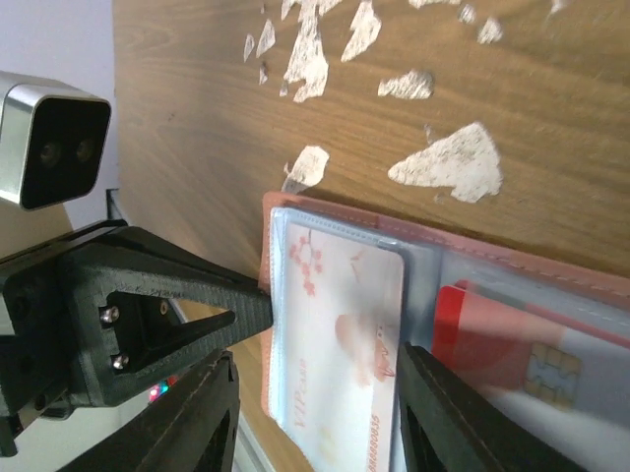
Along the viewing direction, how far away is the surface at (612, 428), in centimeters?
7 centimeters
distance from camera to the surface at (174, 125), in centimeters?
28 centimeters
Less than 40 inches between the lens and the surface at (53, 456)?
yep
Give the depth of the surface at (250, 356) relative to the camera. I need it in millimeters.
208 millimeters
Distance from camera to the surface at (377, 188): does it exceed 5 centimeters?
yep
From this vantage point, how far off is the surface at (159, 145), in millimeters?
320 millimeters
